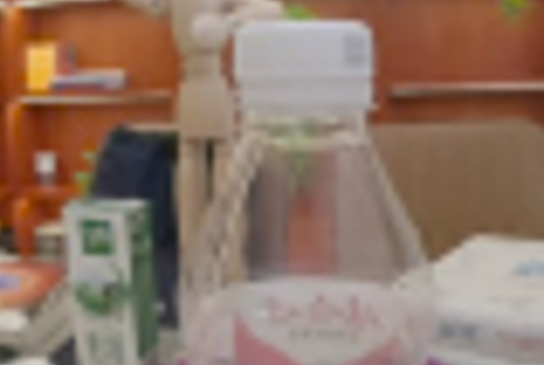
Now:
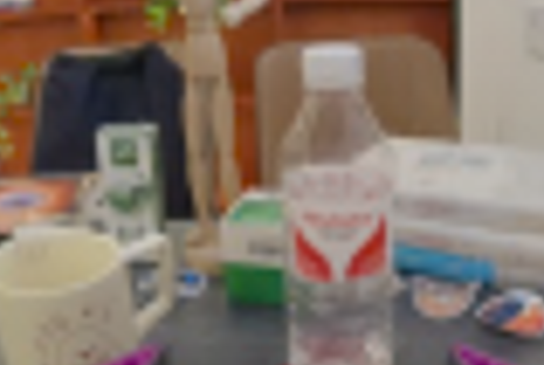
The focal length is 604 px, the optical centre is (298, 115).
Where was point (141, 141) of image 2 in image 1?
[118, 223]
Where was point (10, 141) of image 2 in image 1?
hidden
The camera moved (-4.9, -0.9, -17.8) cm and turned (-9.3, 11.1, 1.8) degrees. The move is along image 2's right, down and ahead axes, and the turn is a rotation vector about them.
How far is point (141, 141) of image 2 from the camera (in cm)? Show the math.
Same point in image 1: (118, 223)
Lens distortion: too large to triangulate
Estimated depth: about 54.7 cm
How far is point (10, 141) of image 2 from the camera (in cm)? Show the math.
Same point in image 1: hidden, so can't triangulate
Estimated depth: about 250.0 cm
